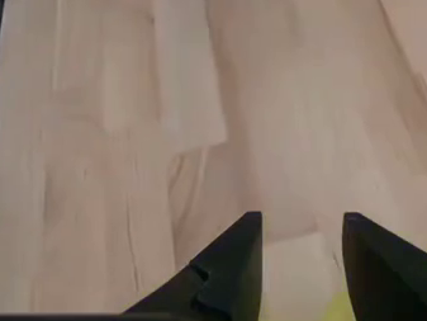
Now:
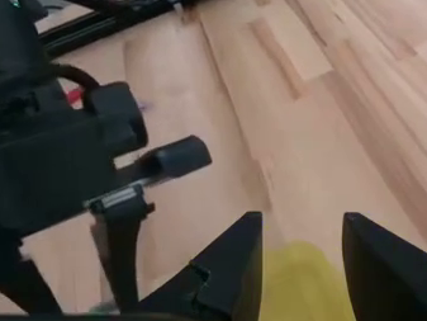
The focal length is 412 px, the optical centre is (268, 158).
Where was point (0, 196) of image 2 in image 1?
moved
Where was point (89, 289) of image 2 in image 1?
[156, 246]
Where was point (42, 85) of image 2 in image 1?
moved
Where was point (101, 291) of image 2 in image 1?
[176, 251]
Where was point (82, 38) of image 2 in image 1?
out of view
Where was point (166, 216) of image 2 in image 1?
[274, 145]
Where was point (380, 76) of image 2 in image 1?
out of view
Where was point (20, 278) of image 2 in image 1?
moved
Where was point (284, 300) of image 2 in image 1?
out of view
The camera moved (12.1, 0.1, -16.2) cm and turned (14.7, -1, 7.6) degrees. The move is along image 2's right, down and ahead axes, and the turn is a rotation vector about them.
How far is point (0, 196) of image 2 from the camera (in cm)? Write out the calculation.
Match in image 1: it moved, so can't triangulate
Depth ≈ 16.2 cm
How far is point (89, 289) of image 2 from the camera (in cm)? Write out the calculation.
Match in image 1: (156, 246)
Lens distortion: small
Corrected for the turn = (156, 246) rotated by (-14.7, 1, -7.6) degrees = (174, 380)
Disparity in y = 380 - 289 = 91 px
Pixels from centre = 380 - 158 = 222 px
Depth = (focal length × move down - pixels from centre × move ahead) / disparity = (412 × 0.1 - 222 × (-16.2)) / 91 = (41.2 - (-3596.4)) / 91 = 3637.6 / 91 = 40.0 cm
